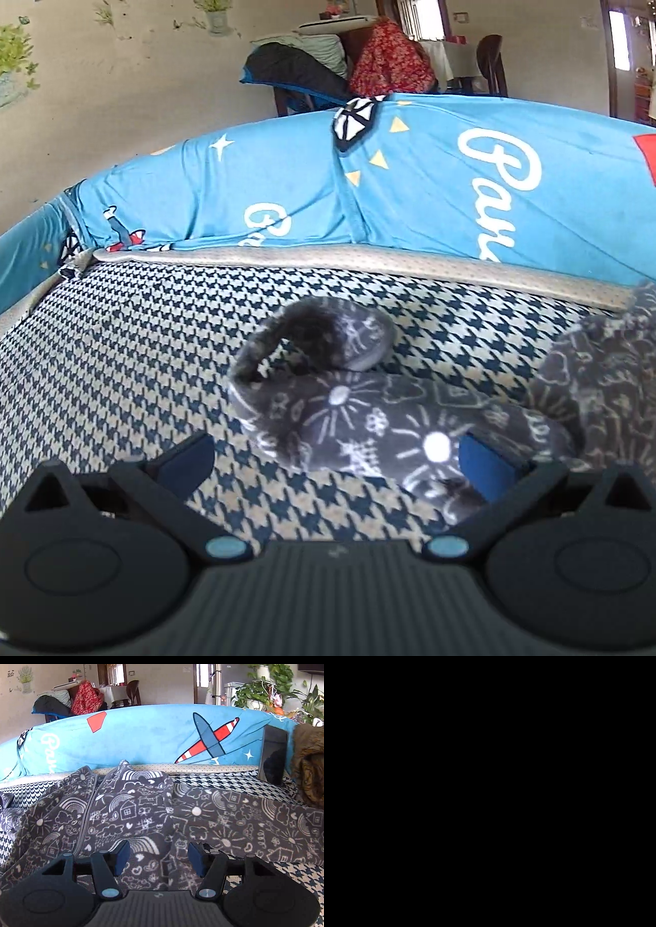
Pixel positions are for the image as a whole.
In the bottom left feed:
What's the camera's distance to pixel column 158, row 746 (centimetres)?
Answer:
Somewhere near 41.4 cm.
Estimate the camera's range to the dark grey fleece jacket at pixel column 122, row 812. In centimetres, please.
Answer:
The dark grey fleece jacket at pixel column 122, row 812 sits about 27.8 cm away.
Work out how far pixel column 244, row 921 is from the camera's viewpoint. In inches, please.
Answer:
Estimated at 1.4 in.
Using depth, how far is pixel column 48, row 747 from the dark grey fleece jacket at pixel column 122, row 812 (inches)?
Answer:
~14.8 in
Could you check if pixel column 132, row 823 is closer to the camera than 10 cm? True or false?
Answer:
false
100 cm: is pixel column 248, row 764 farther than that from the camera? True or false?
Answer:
false
